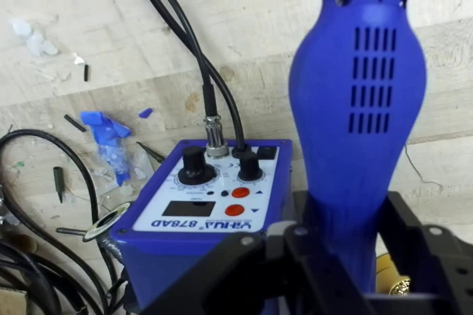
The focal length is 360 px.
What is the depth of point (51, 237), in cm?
39.9
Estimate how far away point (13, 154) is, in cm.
35.0
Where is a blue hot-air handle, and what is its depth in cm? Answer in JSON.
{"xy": [357, 84], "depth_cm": 12.6}
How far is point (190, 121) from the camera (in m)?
0.315
